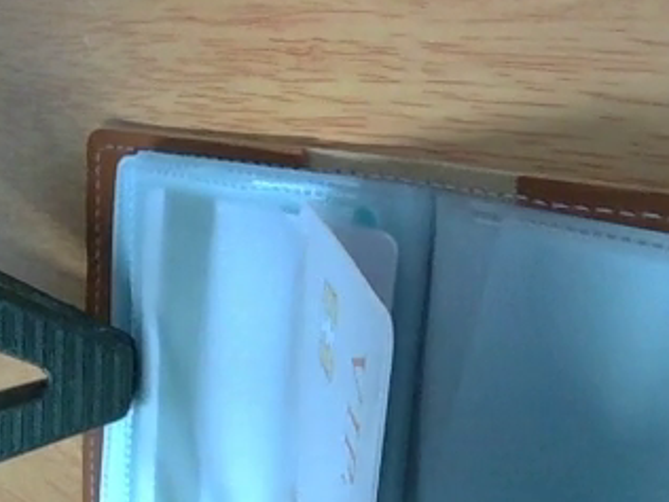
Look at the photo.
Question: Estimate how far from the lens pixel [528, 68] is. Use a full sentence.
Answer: Pixel [528, 68] appears at a camera distance of 5 in.

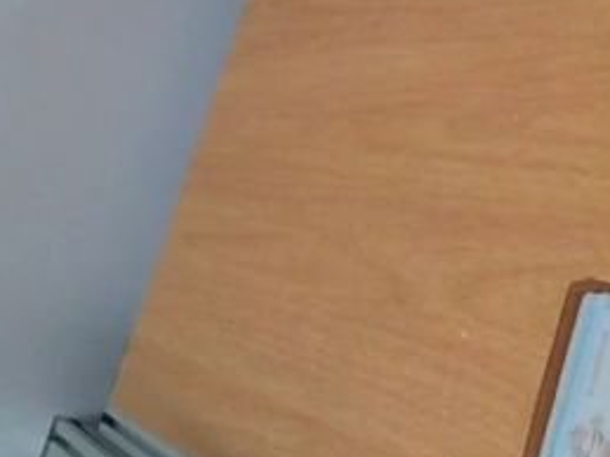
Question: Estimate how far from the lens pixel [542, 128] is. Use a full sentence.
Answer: Pixel [542, 128] appears at a camera distance of 18 in.

